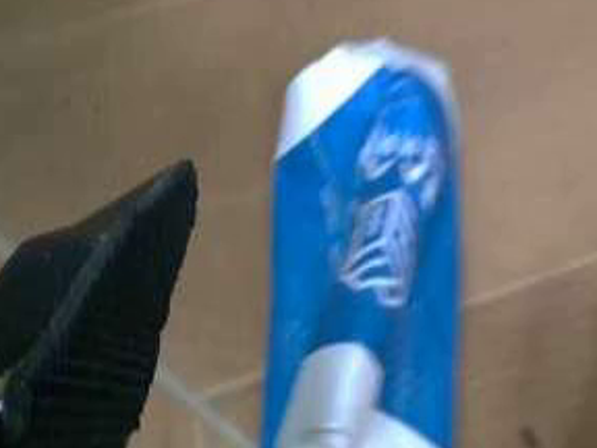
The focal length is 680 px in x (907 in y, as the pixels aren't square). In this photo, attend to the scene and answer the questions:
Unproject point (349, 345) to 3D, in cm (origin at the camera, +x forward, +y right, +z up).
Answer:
(20.2, 1.6, -2.7)

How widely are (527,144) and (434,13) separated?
0.07 metres

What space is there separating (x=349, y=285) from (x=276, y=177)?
0.06m

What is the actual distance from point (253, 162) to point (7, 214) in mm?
100

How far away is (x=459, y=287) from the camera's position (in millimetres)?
252

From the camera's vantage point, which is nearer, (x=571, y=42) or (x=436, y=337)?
(x=436, y=337)

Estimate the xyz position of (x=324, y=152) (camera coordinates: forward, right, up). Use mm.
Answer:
(242, 10, 19)

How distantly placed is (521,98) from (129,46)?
176mm

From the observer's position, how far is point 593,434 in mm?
226

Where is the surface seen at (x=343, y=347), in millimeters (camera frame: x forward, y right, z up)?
(202, 14, -27)

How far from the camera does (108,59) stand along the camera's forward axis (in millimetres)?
316

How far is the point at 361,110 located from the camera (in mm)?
233

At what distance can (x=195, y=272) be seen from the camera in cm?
27.1

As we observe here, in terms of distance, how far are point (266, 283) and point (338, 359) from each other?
7.0 cm

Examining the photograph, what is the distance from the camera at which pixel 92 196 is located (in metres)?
0.29

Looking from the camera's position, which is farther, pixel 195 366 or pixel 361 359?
pixel 195 366

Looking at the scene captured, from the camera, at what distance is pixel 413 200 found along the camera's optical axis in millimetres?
221

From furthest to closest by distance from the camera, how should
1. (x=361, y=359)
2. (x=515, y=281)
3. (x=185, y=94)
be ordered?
(x=185, y=94), (x=515, y=281), (x=361, y=359)

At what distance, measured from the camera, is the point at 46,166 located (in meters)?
0.30

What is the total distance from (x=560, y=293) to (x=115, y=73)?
204 millimetres

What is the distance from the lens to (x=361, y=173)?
0.746ft

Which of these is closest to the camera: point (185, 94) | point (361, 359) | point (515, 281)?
point (361, 359)

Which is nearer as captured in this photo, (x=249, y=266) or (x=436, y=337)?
(x=436, y=337)
